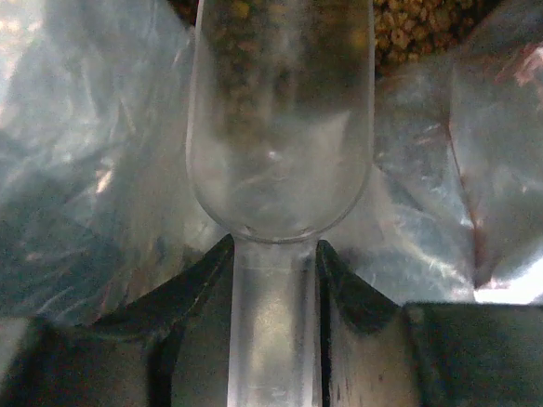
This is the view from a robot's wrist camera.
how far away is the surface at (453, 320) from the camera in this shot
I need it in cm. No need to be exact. I'd estimate 3 cm.
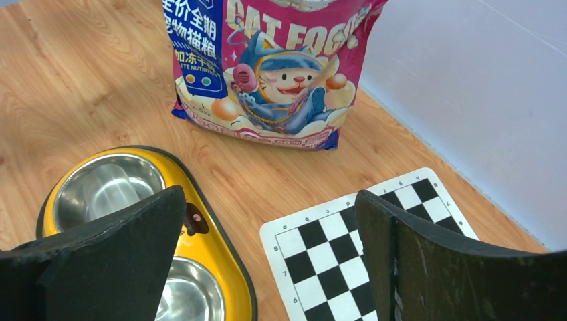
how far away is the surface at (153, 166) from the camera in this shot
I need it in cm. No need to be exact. I'd estimate 41 cm.
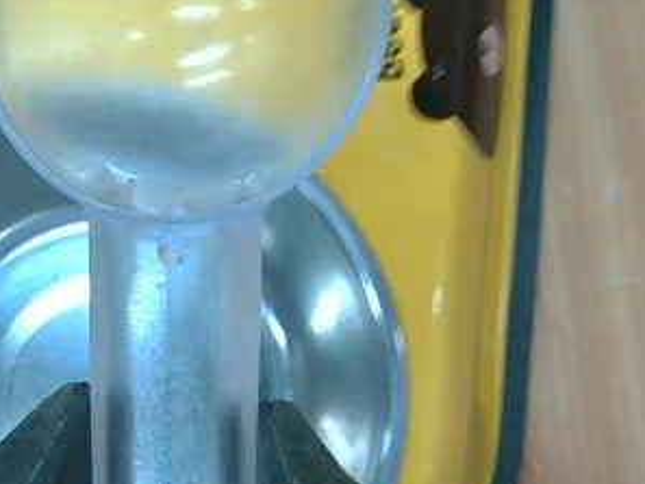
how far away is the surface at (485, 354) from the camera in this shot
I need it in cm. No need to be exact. I'd estimate 24 cm.
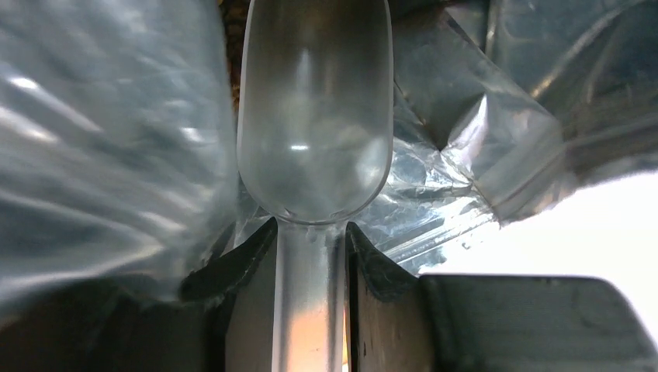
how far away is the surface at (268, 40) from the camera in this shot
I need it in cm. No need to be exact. I'd estimate 14 cm.
